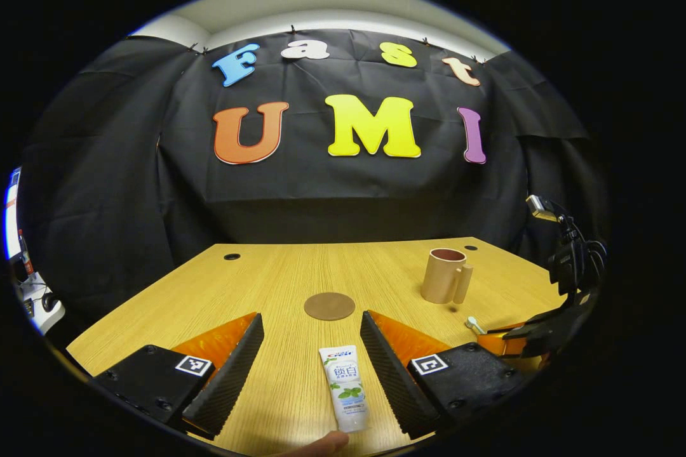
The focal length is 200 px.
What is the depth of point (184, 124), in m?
0.55
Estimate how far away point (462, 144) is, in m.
0.58
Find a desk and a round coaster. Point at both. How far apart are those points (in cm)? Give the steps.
Desk: pixel (286, 273), depth ~ 47.2 cm
Round coaster: pixel (329, 306), depth ~ 33.2 cm
Offset across the image ~ 10.0 cm
Depth offset = 47.2 - 33.2 = 14.0 cm
Total distance = sqrt(offset across the image**2 + depth offset**2) = sqrt(10.0**2 + 14.0**2) = 17.2 cm
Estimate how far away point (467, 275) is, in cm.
24.9
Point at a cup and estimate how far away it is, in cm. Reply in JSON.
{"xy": [446, 275], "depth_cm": 28.8}
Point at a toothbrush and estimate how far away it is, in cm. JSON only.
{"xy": [474, 325], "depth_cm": 21.6}
